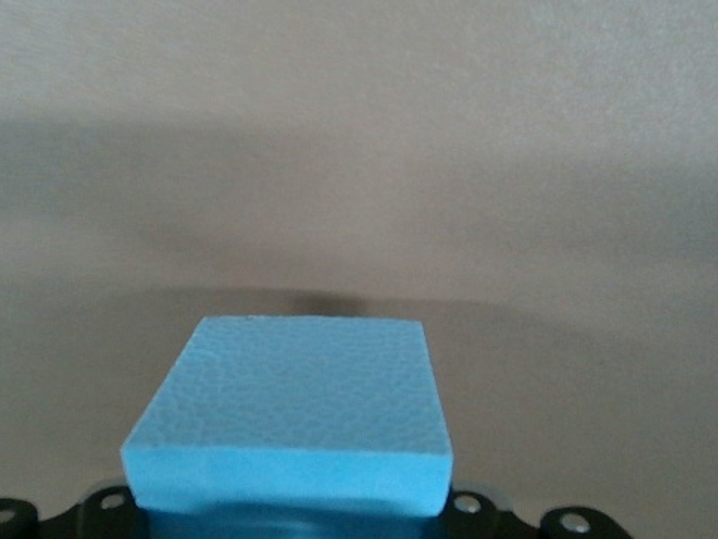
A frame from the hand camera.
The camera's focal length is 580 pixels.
Input: For this image, determine the depth of point (x=24, y=341). Use centimetres.
Output: ~18.8 centimeters.
Input: quick q: the blue block at pixel (x=294, y=432) under 30 centimeters from the cam? True or false?
Output: True.
Input: For this image, determine the depth of point (x=20, y=402). Use centimetres.
Output: ~19.5 centimeters.
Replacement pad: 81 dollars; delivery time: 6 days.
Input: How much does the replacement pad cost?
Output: The replacement pad costs 81 dollars.
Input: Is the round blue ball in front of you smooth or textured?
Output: It isn't a ball; the blue object is a flat-sided block with a textured top.
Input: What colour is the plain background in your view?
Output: Greyish beige.
Input: Which is the more faraway one, point (x=315, y=496) or point (x=400, y=281)?
Output: Point (x=400, y=281).
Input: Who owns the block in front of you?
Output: I can't tell from the photo.
